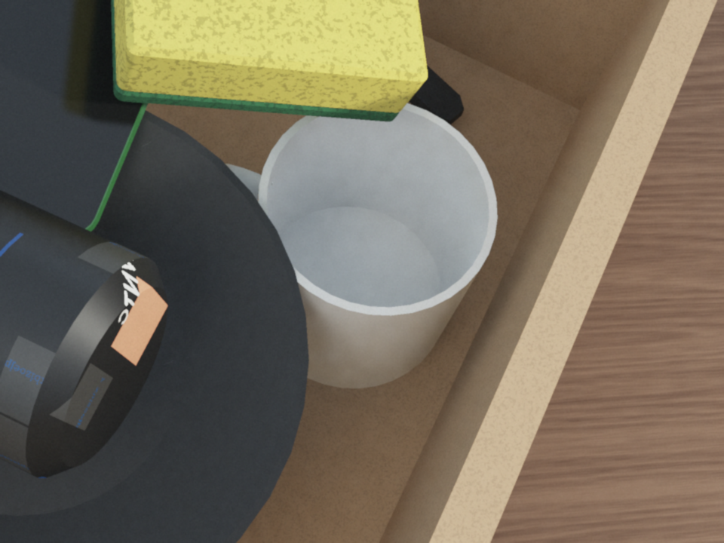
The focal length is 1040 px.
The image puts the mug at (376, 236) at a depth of 46.8 centimetres.
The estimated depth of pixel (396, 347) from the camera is 39.7 centimetres.
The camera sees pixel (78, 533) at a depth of 33.6 centimetres.
